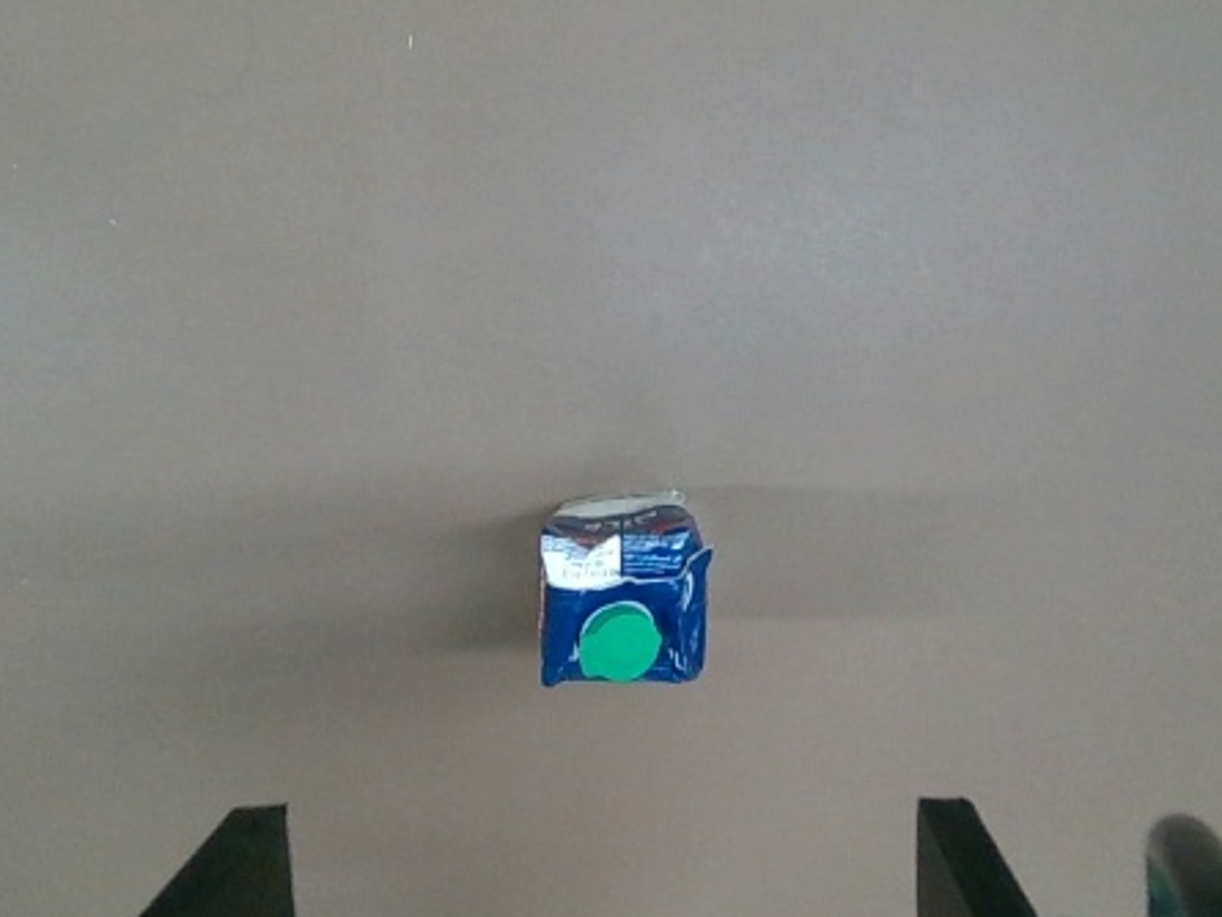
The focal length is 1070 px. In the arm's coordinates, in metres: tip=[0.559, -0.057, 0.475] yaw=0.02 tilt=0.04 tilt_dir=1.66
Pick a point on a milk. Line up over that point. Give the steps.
Milk: at (621, 624)
Where the gripper would land: (650, 472)
Offset right in the image ≈ -0.009 m
Offset up in the image ≈ -0.040 m
Image right, in the arm's axes = (cos(yaw), sin(yaw)) = (cos(0.02), sin(0.02)) = (1.000, 0.020)
Image up, in the arm's axes = (-sin(yaw), cos(yaw)) = (-0.020, 1.000)
Move = offset right × image right + offset up × image up = -0.009 × (1.000, 0.020) + (-0.040) × (-0.020, 1.000) = (-0.008, -0.040) m
Goal = tip + move = (0.559, -0.057) + (-0.008, -0.040) = (0.551, -0.097) m
Length of the move = √((-0.008)² + (-0.040)²) = 0.041 m
Lined up before moving (within 0.02 m)? 0.041 ≥ 0.02, so no
